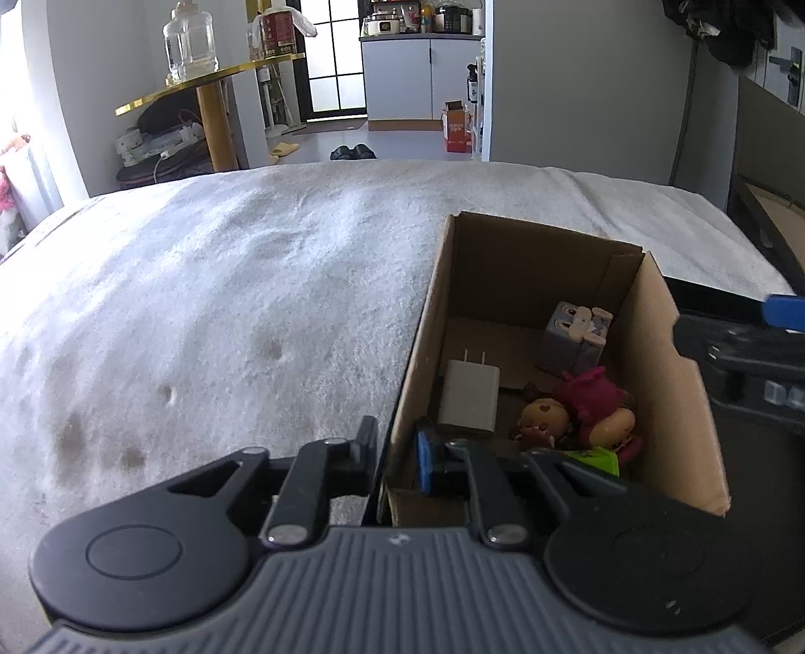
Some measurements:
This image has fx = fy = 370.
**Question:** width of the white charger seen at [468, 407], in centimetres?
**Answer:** 3.2 cm

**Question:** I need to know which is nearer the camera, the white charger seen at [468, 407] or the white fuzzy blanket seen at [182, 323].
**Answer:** the white charger

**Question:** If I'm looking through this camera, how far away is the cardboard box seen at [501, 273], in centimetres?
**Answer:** 24.6 cm

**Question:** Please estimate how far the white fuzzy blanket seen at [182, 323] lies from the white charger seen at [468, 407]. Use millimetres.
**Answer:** 270 mm

